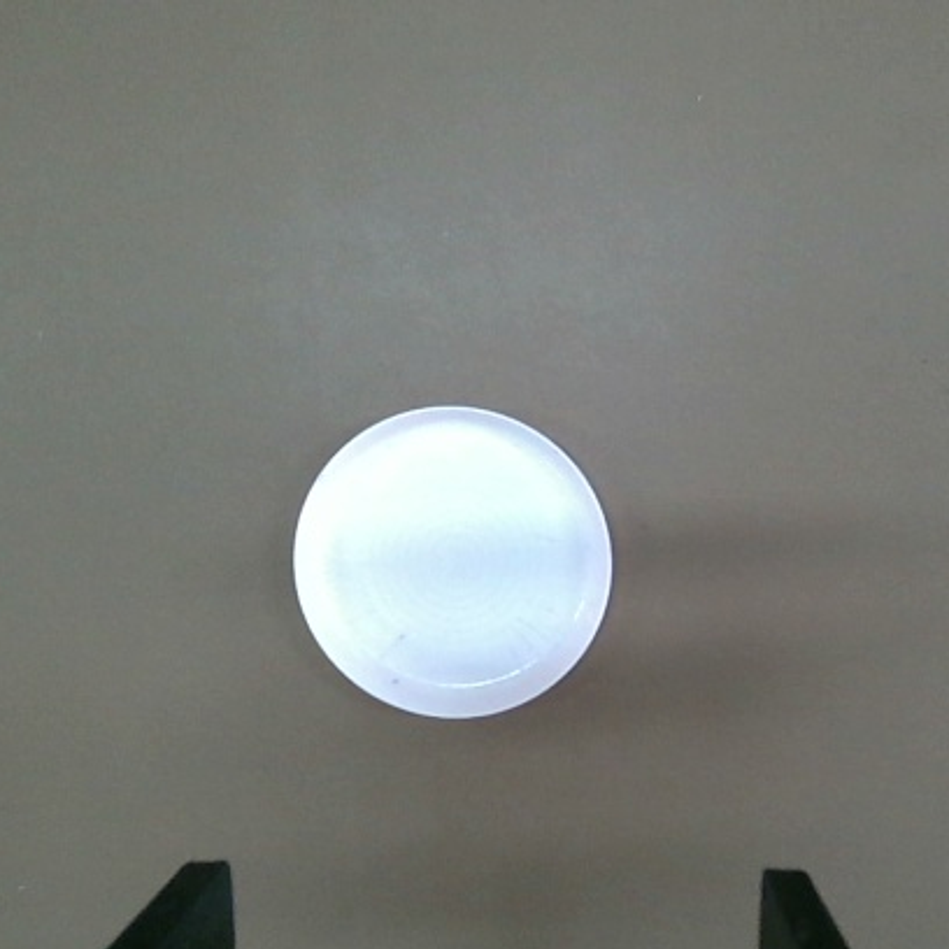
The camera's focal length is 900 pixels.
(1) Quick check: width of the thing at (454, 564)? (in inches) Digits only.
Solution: 7.4
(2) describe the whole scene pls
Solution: A glossy white disc with a raised rim, like a small dish or lid, sits alone on a plain grey-brown surface. It's brightly lit and nearly washed out in the upper part, with a couple of small dark specks near its lower edge and soft shadows to its right. Two dark gripper fingertips poke in at the bottom corners, not touching it.
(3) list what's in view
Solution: A round white dish or lid and two dark gripper fingertips over a plain grey-brown surface.
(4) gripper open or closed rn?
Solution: Open, fingers wide apart.
